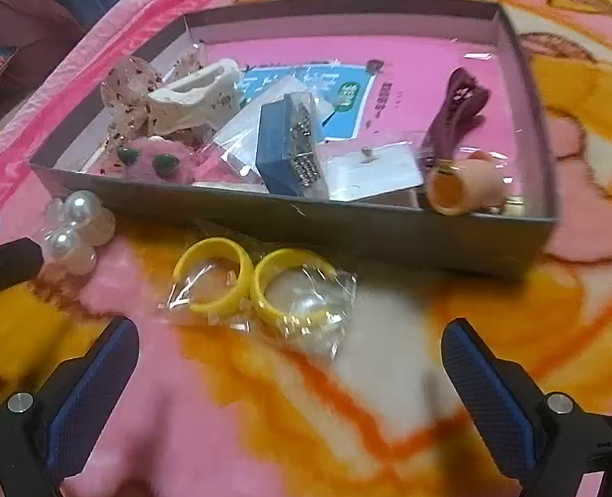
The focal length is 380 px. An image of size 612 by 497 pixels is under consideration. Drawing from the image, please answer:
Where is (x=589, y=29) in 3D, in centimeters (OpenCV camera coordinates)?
(29.1, -21.0, 25.6)

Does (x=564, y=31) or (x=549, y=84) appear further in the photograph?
(x=564, y=31)

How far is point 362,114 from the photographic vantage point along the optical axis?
0.219 meters

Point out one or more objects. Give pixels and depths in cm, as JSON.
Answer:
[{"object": "blue earring card", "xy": [290, 147], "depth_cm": 15.1}, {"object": "shallow grey box", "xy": [356, 230], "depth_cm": 14.6}, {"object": "pearl hair clip", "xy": [72, 237], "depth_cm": 17.5}, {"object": "maroon clip", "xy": [455, 107], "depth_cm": 17.5}]

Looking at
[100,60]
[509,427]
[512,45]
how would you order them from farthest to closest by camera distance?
[100,60] → [512,45] → [509,427]

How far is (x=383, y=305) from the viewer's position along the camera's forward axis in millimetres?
153

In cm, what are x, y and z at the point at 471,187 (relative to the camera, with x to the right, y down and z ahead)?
(5.3, -1.9, 11.3)

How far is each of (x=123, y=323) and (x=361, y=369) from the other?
0.086m

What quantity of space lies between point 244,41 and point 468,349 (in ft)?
1.093

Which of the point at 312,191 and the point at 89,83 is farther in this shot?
the point at 89,83

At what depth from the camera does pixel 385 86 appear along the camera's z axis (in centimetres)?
23.3

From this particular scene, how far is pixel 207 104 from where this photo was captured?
0.214 m

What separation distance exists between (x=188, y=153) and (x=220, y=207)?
64 millimetres

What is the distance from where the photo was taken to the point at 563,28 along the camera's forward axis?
26.0cm

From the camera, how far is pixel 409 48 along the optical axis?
26.2cm

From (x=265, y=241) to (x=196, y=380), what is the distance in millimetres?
68

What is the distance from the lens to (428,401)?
0.126 m

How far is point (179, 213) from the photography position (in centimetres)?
17.8
